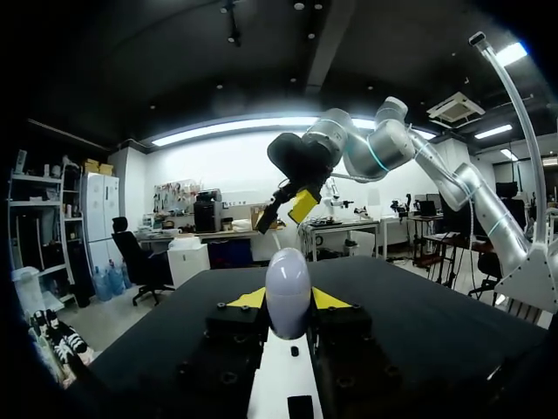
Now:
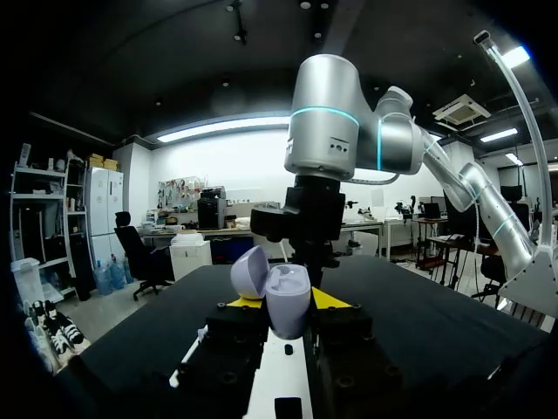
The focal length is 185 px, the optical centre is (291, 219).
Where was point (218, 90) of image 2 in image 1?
[214, 92]
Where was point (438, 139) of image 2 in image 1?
[433, 137]
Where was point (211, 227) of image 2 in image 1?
[208, 230]
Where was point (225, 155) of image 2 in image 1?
[220, 158]
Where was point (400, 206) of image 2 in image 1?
[396, 204]
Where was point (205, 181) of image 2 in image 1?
[200, 184]
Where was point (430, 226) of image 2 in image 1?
[426, 224]
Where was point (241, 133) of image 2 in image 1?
[235, 136]
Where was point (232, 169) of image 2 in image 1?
[227, 172]
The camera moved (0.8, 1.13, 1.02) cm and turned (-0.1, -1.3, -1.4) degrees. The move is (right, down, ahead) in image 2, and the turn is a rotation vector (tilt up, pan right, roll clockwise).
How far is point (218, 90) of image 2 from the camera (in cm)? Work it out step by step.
Same point in image 1: (214, 92)
Lens distortion: too large to triangulate
Estimated depth ≈ 241.5 cm
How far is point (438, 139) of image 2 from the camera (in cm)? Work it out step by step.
Same point in image 1: (433, 137)
Lens distortion: too large to triangulate
Estimated depth ≈ 297.5 cm
